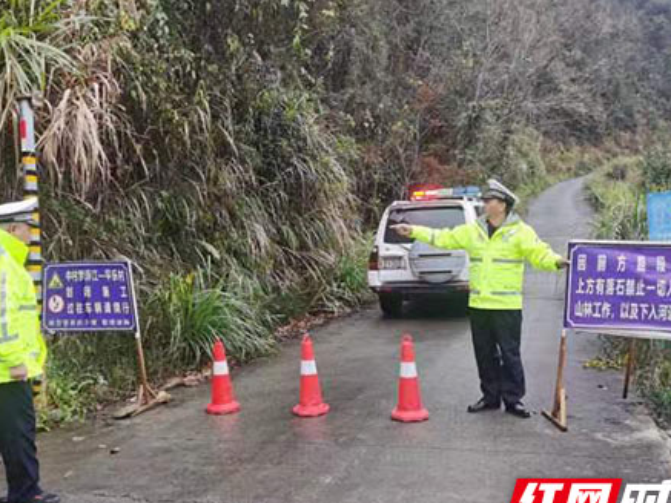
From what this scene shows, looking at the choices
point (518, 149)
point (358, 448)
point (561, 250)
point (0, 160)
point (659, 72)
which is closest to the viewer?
point (358, 448)

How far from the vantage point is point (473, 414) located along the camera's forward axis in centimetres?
597

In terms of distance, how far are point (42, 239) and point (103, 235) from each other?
0.67 metres

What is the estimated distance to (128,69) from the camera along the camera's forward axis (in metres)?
7.57

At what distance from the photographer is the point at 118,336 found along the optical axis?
7135 mm

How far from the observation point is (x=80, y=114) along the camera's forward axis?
6.50 m

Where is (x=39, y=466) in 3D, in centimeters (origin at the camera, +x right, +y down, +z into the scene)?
(-191, 139, 467)

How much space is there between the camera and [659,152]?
26060 mm

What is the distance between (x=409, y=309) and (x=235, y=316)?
14.3 feet

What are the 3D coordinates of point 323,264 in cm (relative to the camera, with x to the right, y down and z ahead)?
(-19, 20, 1142)

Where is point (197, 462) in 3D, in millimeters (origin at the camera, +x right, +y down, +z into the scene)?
(-954, 1458, 5064)

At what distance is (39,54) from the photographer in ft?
20.5

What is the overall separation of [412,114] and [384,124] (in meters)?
1.37

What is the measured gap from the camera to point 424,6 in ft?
62.7

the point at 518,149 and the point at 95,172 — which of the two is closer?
the point at 95,172

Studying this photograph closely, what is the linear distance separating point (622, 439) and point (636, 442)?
0.34 feet

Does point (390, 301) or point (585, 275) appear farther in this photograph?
point (390, 301)

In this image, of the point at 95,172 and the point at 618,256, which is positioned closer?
the point at 618,256

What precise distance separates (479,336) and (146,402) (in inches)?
115

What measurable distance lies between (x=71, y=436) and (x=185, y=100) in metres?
4.28

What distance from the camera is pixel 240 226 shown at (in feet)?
31.4

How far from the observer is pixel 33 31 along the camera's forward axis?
639cm

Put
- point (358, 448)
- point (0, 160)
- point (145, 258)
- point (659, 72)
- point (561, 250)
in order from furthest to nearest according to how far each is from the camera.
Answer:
point (659, 72) > point (561, 250) > point (145, 258) > point (0, 160) > point (358, 448)
